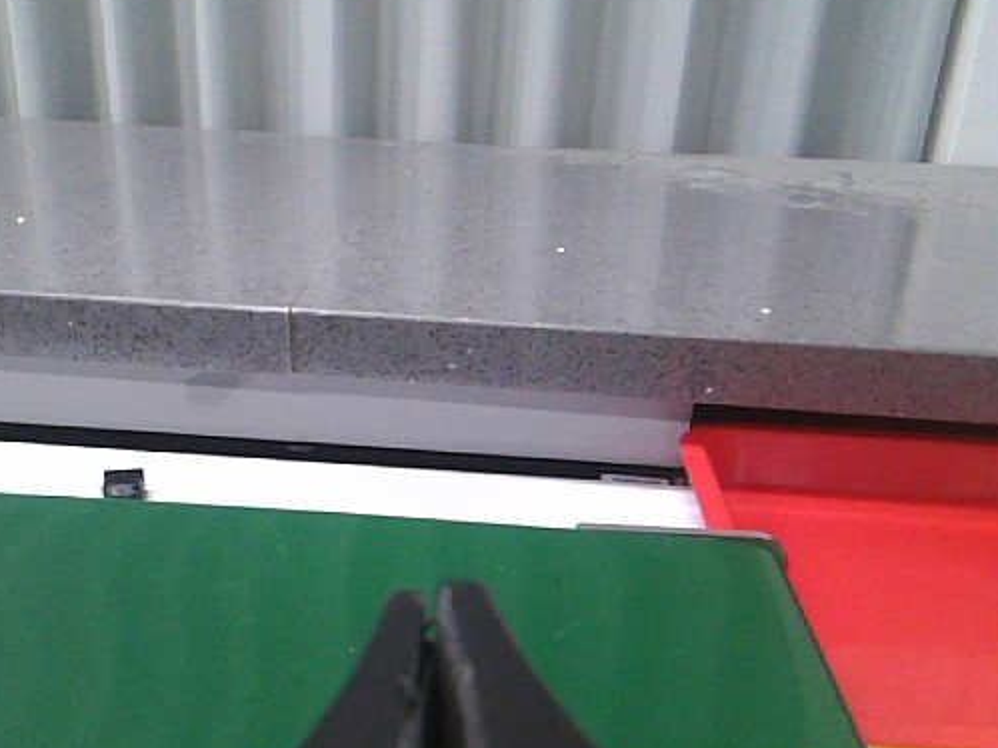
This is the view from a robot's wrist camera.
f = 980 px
Estimate the left/right move needed to align the gripper with the green conveyor belt.
[A] right: 9.3 cm
[B] left: 9.3 cm
Answer:
[B]
What distance separates the green conveyor belt from the camera?
[A] 19.9 cm
[B] 8.3 cm
[C] 30.9 cm
[D] 12.9 cm
Answer:
[C]
